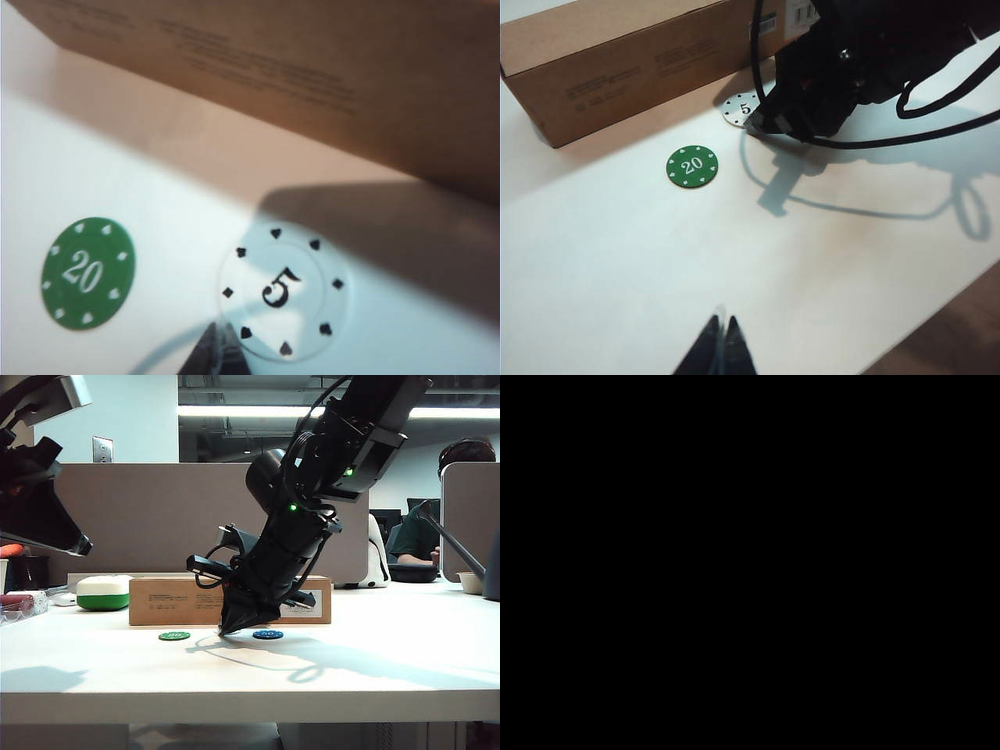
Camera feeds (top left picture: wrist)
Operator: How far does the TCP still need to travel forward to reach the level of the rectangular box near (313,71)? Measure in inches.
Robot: Close to 0.6 in.
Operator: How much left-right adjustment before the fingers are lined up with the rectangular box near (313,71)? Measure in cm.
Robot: I'd say 2.1 cm right.
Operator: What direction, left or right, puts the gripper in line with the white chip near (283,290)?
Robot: Should be right.
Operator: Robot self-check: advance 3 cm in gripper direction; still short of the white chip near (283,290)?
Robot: No.
